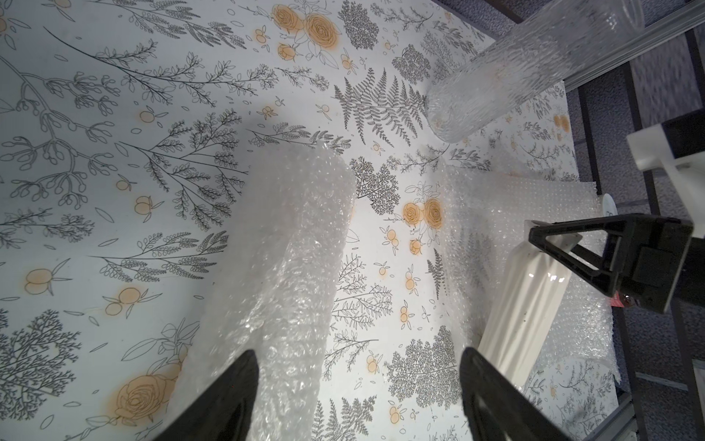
The vase seen at column 574, row 31 lies to the gripper's right.
To bring the tool in line with the bubble wrap sheet seen at column 490, row 201, nudge it right.
For the jaws to point directly at the vase seen at column 574, row 31, the camera frame direction is up.
